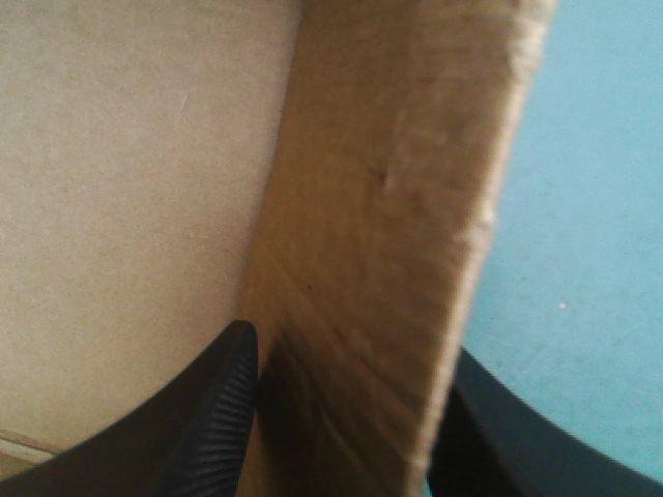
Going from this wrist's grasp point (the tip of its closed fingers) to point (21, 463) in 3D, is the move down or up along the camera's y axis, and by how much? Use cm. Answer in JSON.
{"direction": "down", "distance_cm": 5.2}

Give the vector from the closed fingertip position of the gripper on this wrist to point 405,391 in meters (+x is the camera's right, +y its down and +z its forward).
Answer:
(0.011, -0.005, -0.038)

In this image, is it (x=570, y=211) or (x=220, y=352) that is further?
(x=570, y=211)

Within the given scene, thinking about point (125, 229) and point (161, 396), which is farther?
point (125, 229)

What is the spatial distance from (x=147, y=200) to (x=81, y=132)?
0.104 feet

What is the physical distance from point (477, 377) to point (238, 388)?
4.6cm

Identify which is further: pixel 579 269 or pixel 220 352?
pixel 579 269

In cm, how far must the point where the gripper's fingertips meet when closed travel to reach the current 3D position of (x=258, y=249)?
5.5

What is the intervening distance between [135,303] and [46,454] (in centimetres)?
6.2

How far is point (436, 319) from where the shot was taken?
8.2 centimetres

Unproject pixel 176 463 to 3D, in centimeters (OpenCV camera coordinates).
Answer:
(-2.0, 3.0, 6.6)

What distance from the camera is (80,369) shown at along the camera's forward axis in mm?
179

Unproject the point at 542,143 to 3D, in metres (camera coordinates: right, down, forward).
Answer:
(0.069, -0.027, 0.168)

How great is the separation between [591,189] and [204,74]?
133mm

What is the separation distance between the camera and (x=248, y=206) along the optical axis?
17.3cm

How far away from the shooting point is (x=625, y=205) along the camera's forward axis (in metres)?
0.169

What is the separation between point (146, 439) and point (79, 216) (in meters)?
0.124

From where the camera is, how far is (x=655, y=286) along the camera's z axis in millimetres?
170

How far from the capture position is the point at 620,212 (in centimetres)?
16.9

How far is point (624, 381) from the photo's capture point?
0.172 metres

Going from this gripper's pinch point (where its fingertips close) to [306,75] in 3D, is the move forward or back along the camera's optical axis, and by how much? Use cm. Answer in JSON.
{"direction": "forward", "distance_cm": 2.9}

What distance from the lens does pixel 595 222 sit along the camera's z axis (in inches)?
6.66

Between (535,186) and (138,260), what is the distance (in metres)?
0.135

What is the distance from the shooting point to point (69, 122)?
17.3cm

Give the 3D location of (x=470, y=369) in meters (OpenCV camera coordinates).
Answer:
(0.026, 0.027, 0.097)
